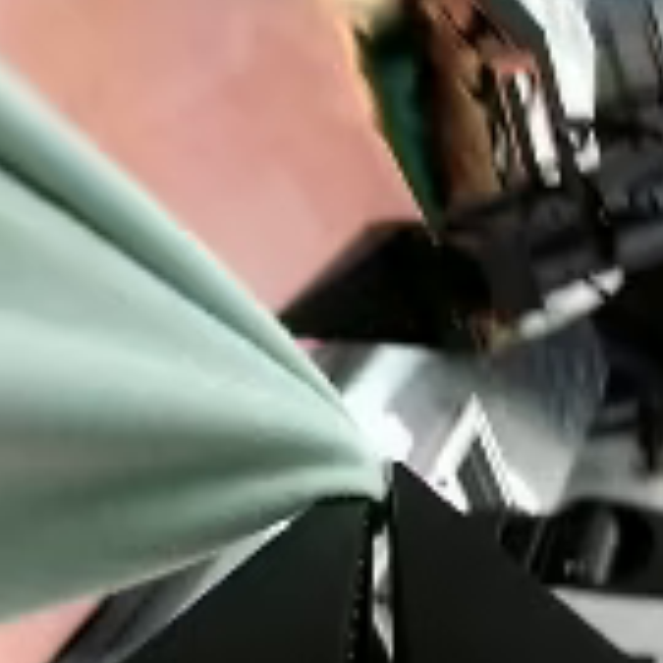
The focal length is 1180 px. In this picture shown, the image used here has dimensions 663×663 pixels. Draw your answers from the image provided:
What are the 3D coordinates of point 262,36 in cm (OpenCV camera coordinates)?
(-4.5, -19.2, 77.1)

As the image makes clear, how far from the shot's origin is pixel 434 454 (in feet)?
2.854

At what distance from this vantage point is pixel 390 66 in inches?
34.70

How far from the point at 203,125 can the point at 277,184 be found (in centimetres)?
8.6

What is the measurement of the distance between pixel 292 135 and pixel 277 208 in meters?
0.056

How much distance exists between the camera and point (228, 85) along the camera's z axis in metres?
0.731

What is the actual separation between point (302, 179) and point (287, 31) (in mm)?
100

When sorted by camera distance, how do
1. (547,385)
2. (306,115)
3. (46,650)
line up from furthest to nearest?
(547,385), (306,115), (46,650)

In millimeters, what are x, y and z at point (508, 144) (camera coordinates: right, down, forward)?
(134, -142, 892)

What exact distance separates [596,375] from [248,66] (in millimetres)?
644

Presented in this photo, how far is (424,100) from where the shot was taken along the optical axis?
0.870 metres

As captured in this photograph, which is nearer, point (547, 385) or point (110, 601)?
point (110, 601)

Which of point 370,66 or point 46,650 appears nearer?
point 46,650

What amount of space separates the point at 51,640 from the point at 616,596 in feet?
1.056

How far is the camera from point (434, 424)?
2.963ft

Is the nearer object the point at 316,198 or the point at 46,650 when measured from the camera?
the point at 46,650

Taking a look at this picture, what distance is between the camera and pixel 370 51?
0.882 metres

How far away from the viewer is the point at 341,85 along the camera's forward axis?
33.56 inches

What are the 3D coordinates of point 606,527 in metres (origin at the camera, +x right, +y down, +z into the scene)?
(0.172, 0.123, 0.731)

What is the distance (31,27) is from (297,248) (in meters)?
0.258

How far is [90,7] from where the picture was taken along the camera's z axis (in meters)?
0.628

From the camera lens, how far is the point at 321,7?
0.841 m

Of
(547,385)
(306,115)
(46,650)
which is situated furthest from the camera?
(547,385)
